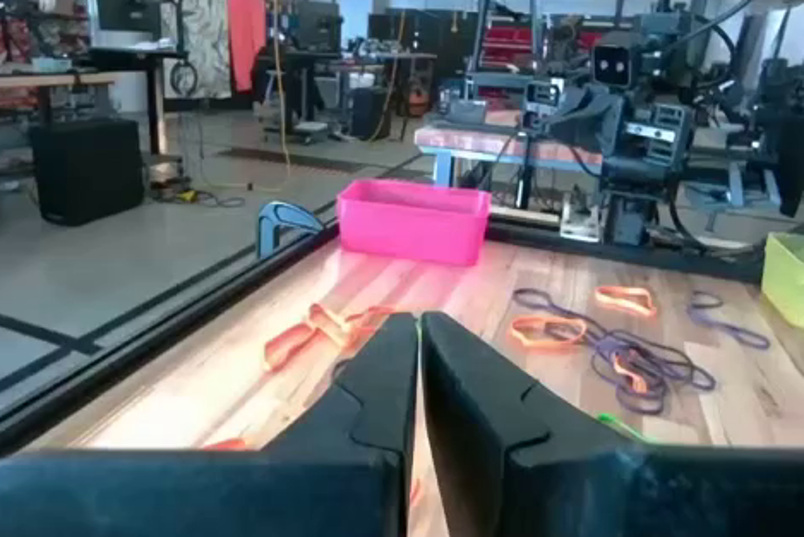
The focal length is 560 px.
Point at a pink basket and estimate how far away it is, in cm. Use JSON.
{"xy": [405, 220], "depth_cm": 65.8}
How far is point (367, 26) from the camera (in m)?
5.203
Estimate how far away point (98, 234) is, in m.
3.228
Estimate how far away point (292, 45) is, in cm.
507.7
